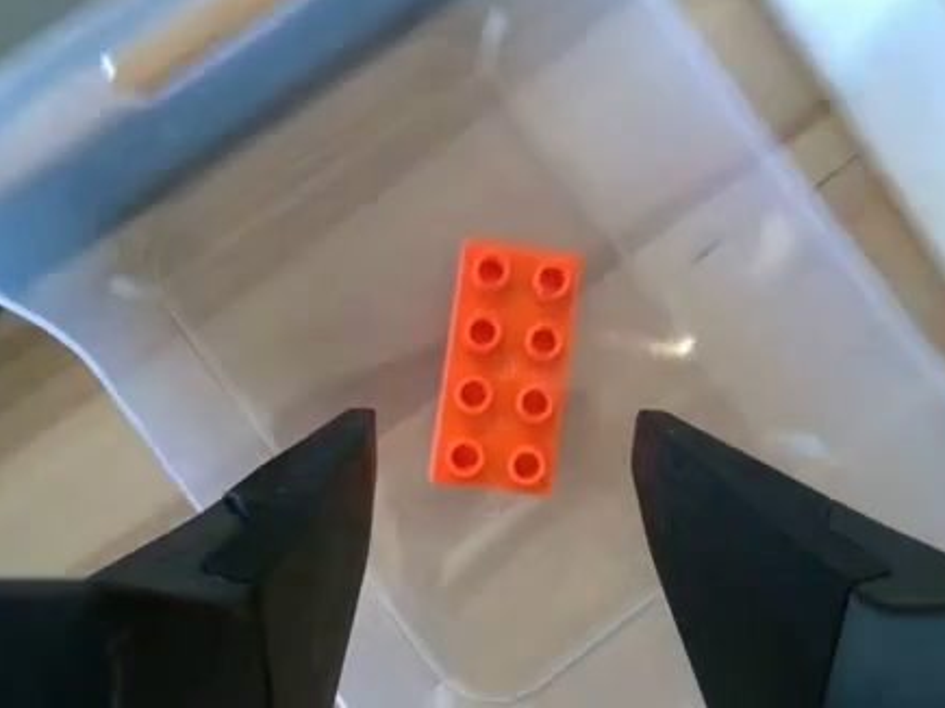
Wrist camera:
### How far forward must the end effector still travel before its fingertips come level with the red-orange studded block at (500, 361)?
Estimated 70 mm.

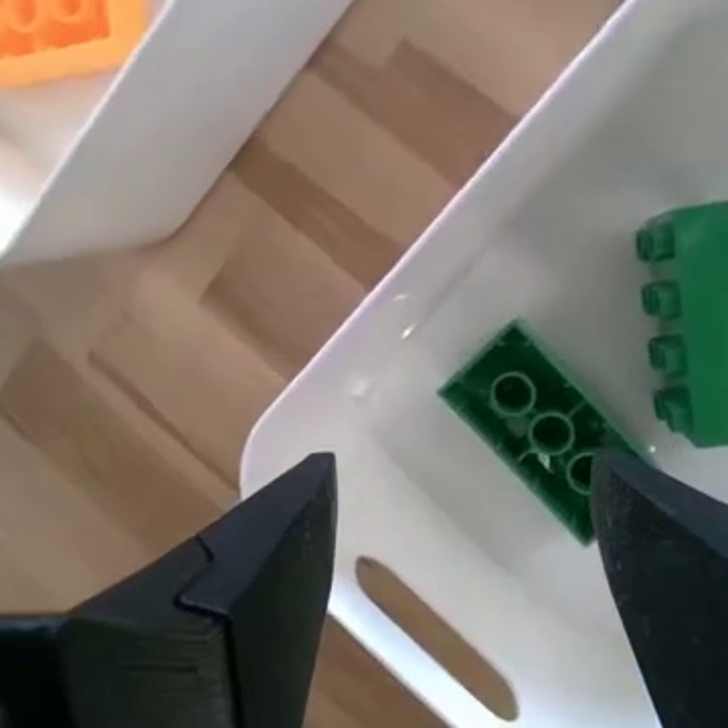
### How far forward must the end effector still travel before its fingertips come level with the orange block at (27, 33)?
Estimated 133 mm.

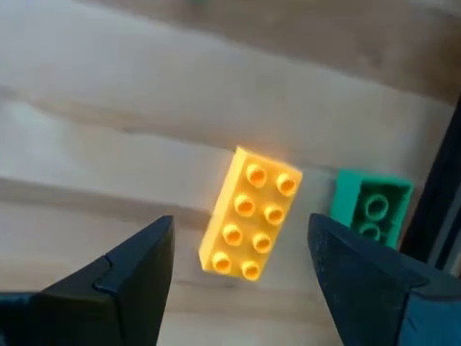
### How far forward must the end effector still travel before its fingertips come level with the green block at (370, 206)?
Estimated 53 mm.

